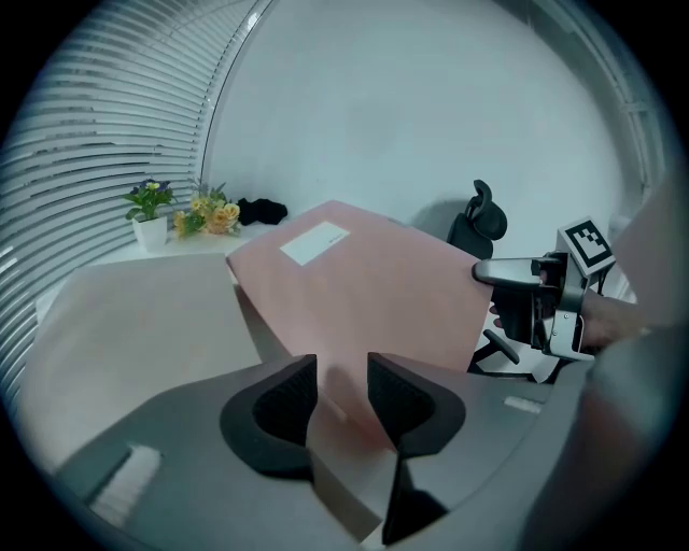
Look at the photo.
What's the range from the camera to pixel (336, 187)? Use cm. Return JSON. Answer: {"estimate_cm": 62.1}
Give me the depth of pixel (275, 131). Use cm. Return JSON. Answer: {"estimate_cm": 51.5}
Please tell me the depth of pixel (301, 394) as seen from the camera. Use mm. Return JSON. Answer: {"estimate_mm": 75}
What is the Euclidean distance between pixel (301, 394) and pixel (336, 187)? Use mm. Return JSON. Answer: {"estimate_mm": 689}
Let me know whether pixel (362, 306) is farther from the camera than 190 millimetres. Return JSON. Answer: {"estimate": false}
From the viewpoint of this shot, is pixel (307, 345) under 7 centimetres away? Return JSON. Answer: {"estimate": false}
